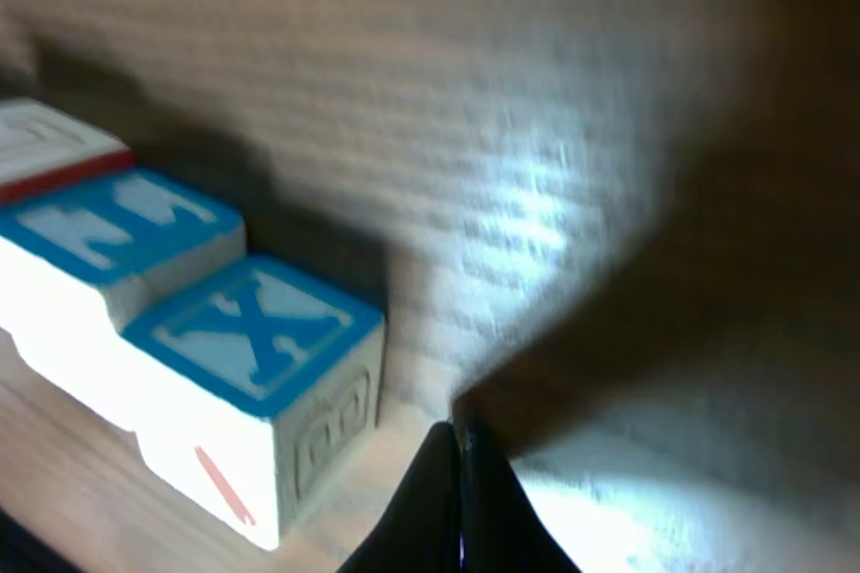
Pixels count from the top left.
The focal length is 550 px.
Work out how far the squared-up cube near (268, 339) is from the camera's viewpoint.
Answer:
I'd estimate 0.083m.
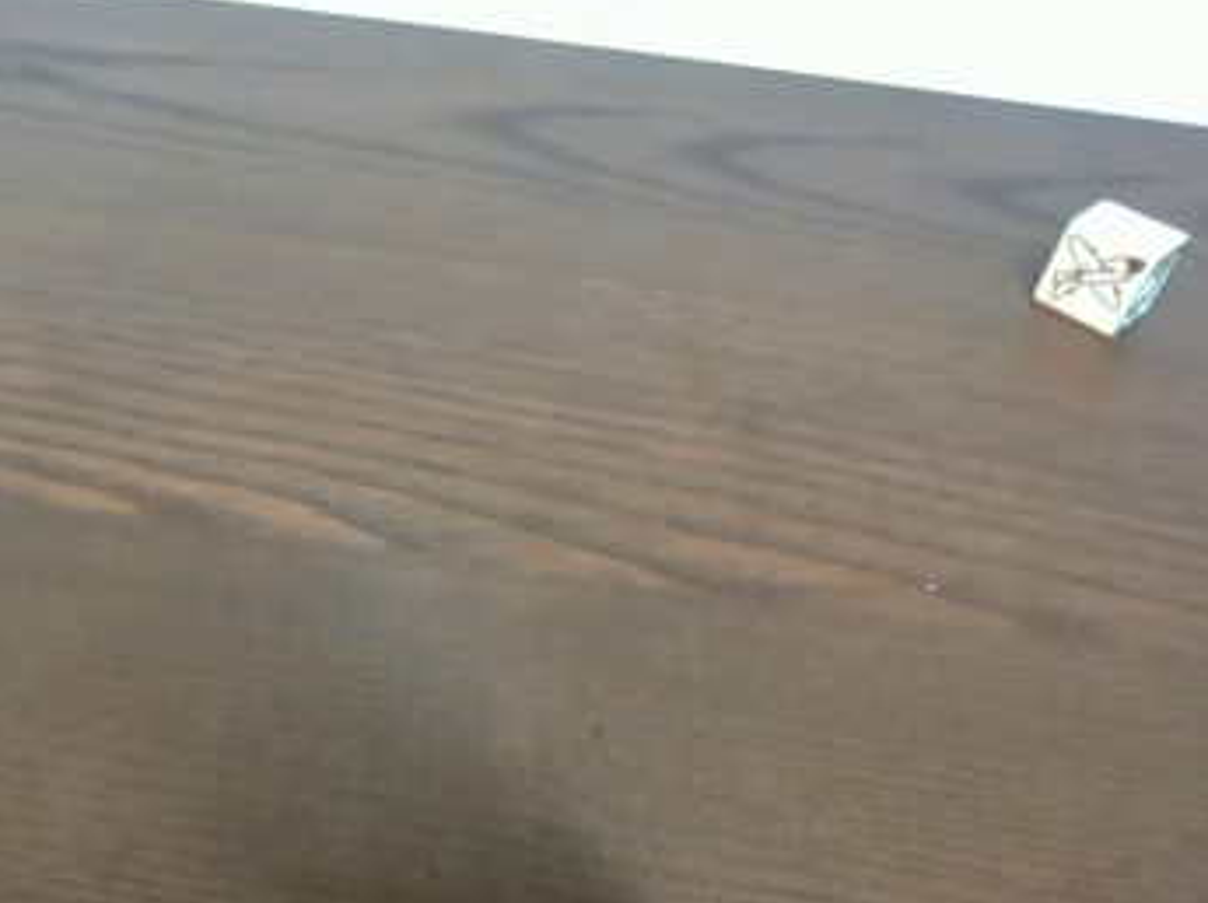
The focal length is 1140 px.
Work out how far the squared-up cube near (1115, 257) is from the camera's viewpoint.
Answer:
I'd estimate 0.365m.
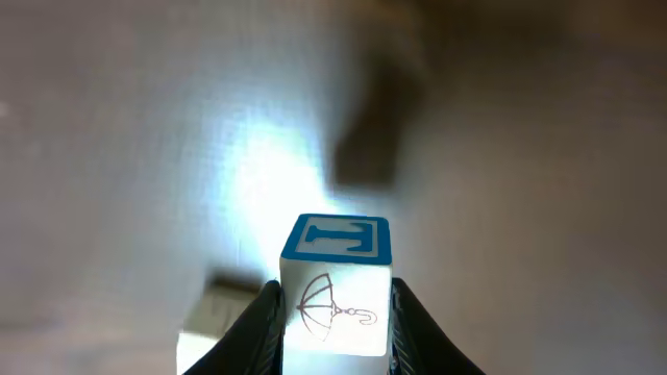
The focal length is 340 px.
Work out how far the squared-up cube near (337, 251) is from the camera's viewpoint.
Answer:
I'd estimate 0.089m.
